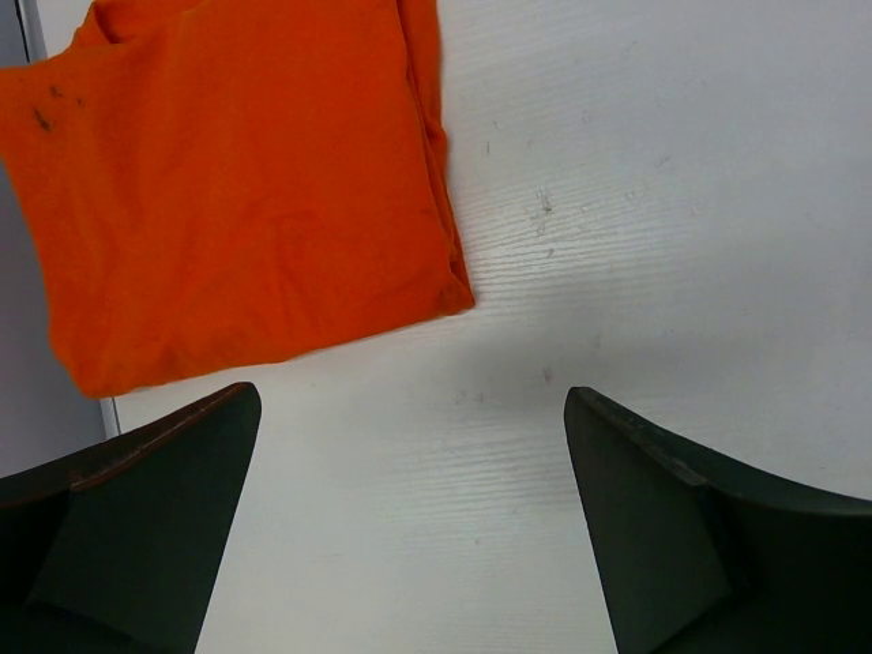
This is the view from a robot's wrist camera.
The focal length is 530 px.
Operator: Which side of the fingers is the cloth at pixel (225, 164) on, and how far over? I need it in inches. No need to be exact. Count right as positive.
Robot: -4
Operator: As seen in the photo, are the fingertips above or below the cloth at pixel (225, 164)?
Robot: below
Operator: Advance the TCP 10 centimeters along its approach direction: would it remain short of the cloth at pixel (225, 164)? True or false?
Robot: true
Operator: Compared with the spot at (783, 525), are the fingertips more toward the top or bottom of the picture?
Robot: top
